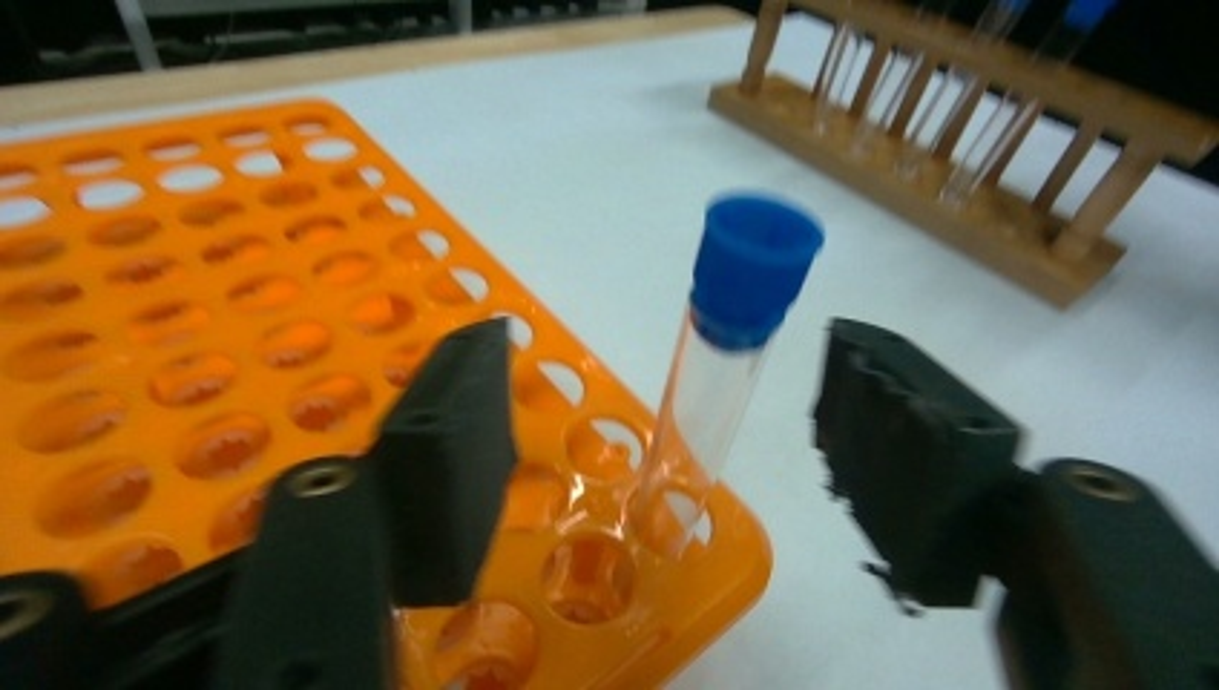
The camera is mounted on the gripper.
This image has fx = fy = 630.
With the blue cap at x=763, y=240 as the reference, the wooden tube rack at x=1047, y=251 lies to the right in the picture.
Pushing the wooden tube rack at x=1047, y=251 to the blue cap at x=763, y=240 moves it, in depth from the camera, closer
